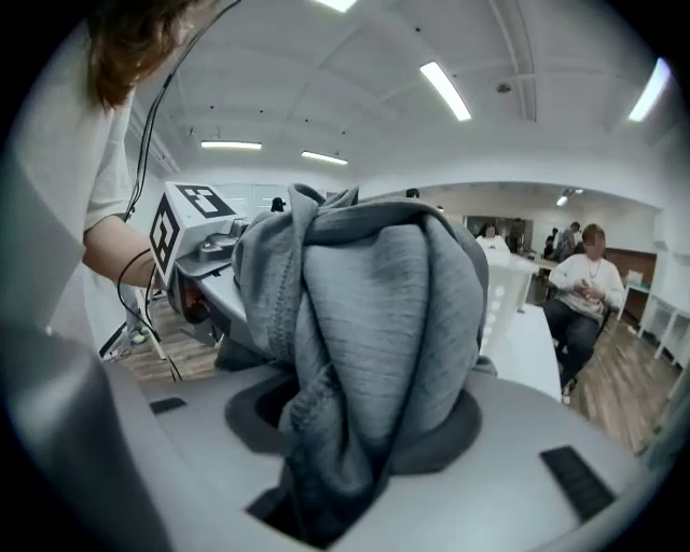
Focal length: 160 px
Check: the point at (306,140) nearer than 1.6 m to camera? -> no
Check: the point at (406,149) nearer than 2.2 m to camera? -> no
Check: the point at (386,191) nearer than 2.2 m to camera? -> no
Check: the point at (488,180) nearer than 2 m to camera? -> no
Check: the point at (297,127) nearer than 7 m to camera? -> yes
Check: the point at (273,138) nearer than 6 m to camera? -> yes
